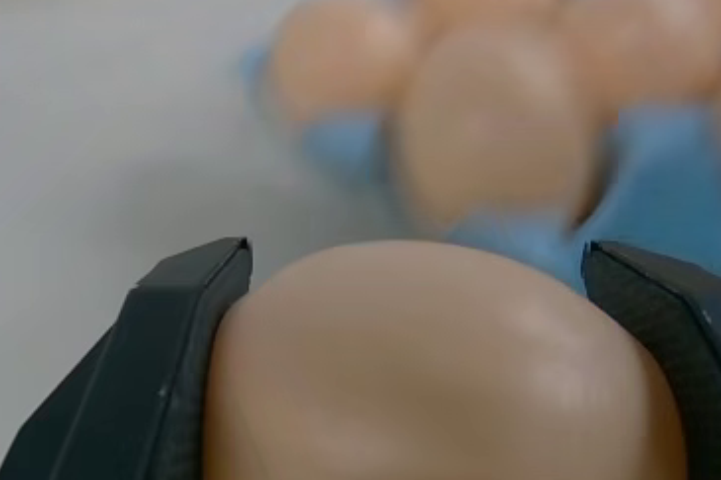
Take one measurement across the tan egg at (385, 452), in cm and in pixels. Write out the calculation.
Physical size ≈ 4.3 cm
Endpoints: (204, 452), (684, 452)
Size in the image = 684 - 204 = 480 px
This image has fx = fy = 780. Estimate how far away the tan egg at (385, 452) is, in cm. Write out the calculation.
Distance from the camera = focal length × physical size / size in the image = 780 × 4.3 / 480 = 7.0 cm
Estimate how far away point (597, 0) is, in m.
0.169
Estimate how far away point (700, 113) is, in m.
0.159
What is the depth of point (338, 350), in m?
0.071
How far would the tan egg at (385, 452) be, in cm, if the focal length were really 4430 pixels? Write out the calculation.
Distance from the camera = focal length × physical size / size in the image = 4430 × 4.3 / 480 = 39.7 cm
